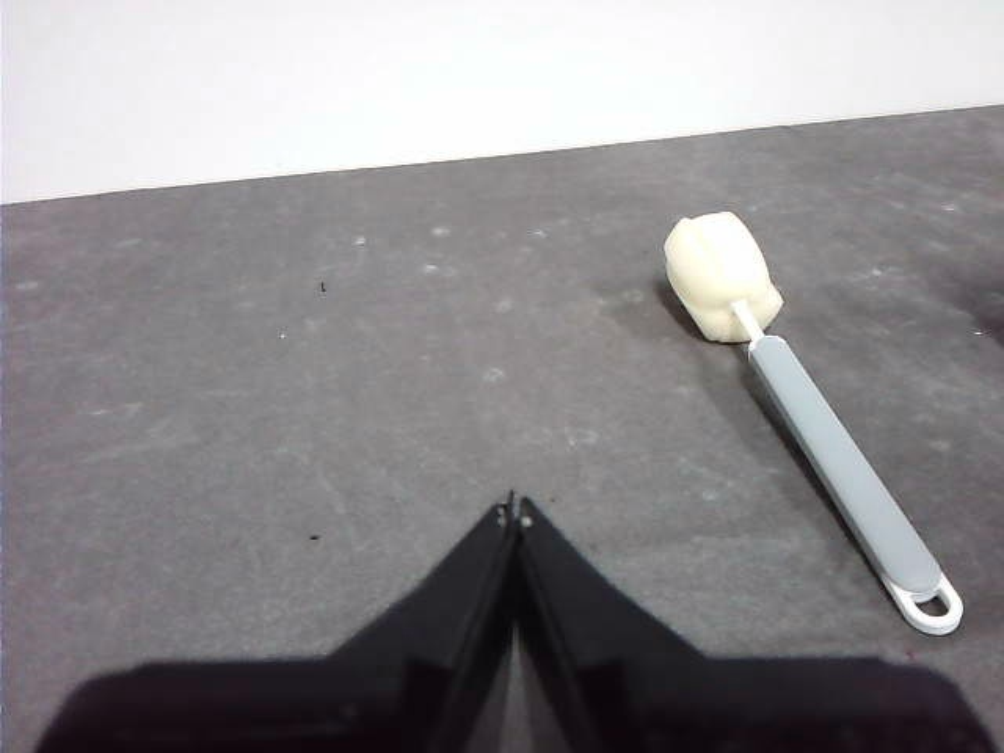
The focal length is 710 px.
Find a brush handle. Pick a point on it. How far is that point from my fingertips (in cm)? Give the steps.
Where the fingertips would meet: at (513, 521), depth ~ 13.3 cm
Brush handle: at (907, 568), depth ~ 25.6 cm
Forward = object depth - fingertip depth = 25.6 - 13.3 = 12.3 cm
Right of the fingertips ~ 14.1 cm
Down from the fingertips ~ 4.2 cm
Distance = sqrt(forward**2 + right**2 + down**2) = sqrt(12.3**2 + 14.1**2 + 4.2**2) = 19.2 cm
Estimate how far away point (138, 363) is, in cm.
42.3
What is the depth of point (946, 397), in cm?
36.4
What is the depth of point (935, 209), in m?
0.59
